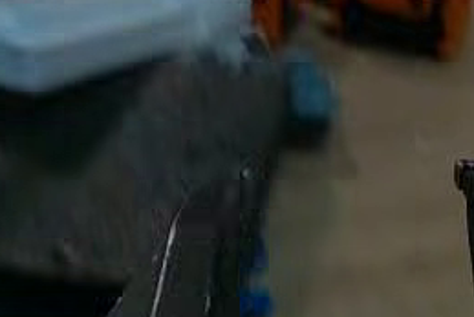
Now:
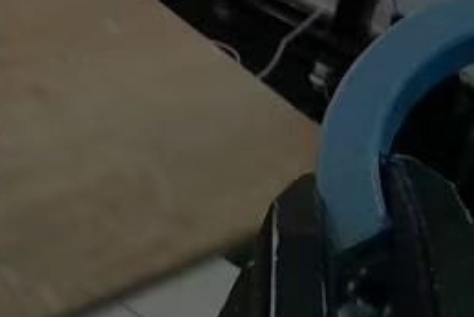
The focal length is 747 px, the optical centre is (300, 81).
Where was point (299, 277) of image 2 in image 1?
on the gripper
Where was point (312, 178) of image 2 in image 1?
on the gripper
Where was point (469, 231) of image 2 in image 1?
on the gripper
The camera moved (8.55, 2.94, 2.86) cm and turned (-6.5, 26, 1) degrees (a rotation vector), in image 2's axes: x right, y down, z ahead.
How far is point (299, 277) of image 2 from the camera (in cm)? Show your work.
In image 1: it moves with the camera, so can't triangulate
Estimated depth ≈ 7.9 cm
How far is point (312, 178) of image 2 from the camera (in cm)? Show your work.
In image 1: it moves with the camera, so can't triangulate
Estimated depth ≈ 10.4 cm
